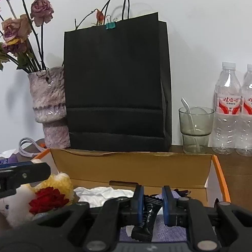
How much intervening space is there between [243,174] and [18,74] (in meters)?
0.835

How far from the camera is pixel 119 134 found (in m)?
0.441

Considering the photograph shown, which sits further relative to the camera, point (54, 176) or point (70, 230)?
point (54, 176)

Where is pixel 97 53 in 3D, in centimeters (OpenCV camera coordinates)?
(-6.8, -16.6, 41.1)

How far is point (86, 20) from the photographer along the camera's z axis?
0.492 m

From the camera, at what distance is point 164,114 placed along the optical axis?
1.282 ft

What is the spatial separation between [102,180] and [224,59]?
398 mm

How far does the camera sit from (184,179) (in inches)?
12.23

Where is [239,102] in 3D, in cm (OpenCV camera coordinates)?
(25.4, -5.8, 37.0)

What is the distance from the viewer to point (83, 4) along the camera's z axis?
48.3cm

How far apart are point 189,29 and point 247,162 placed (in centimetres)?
35.5

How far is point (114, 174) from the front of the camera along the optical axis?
1.151 feet

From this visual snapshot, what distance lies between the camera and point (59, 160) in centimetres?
38.2

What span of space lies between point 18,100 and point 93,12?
18.74 inches

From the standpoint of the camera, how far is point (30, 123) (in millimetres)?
719

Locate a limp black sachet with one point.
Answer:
[146,216]

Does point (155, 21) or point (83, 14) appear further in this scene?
point (83, 14)

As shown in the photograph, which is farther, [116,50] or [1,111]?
[1,111]
